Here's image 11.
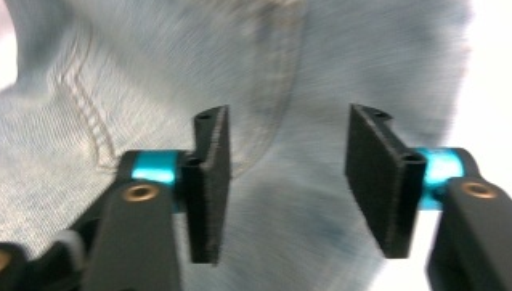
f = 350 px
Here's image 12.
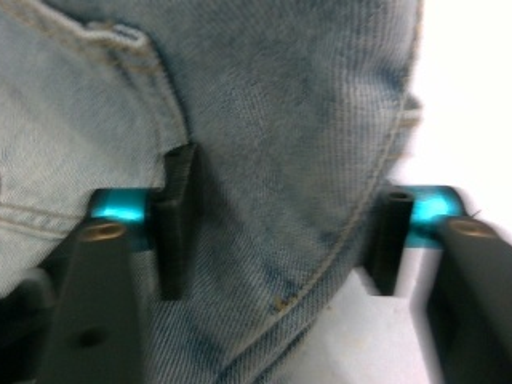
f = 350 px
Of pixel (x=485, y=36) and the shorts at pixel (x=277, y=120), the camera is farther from pixel (x=485, y=36).
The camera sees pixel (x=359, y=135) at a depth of 0.087 m.
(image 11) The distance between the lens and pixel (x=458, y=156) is 0.085 m.
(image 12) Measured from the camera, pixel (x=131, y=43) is 0.104 m away.
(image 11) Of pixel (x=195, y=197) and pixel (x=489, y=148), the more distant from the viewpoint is pixel (x=489, y=148).
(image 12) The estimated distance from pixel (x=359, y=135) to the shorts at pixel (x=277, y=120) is 0.022 m.
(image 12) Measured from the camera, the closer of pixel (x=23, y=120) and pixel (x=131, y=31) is pixel (x=131, y=31).
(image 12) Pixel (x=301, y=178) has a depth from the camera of 0.094 m.
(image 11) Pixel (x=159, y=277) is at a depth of 0.053 m.
